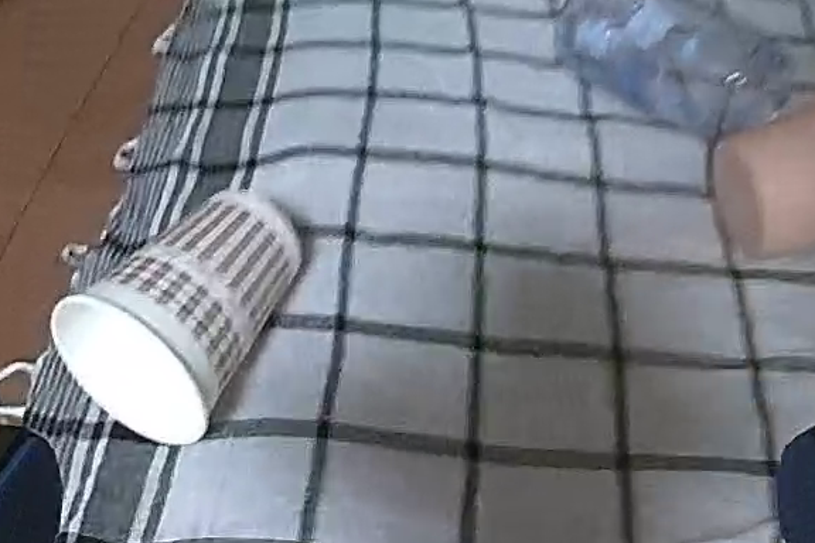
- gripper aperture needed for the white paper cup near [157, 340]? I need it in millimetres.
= 60
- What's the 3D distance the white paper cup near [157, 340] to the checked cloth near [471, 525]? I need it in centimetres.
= 13.3
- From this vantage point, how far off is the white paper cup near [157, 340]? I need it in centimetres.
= 29.4
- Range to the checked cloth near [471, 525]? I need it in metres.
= 0.304
